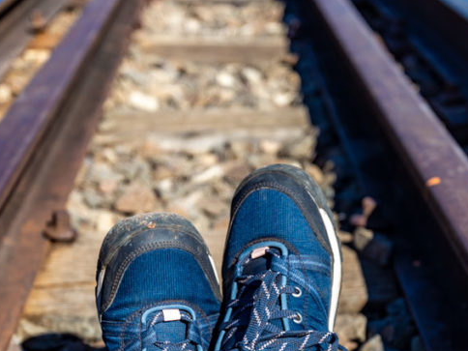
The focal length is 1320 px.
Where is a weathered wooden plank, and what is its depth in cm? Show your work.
Location: (207, 123)
Edges: (100, 129), (309, 121)
Apparent size = √((309 − 100)² + (129 − 121)²) = 209 px
Actual size ≈ 55.0 cm
Distance = focal length × actual size / apparent size = 1320 × 55.0 / 209 = 347.4 cm
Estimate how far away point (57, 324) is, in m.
2.412
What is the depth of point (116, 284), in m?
2.161
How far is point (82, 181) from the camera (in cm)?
303.2
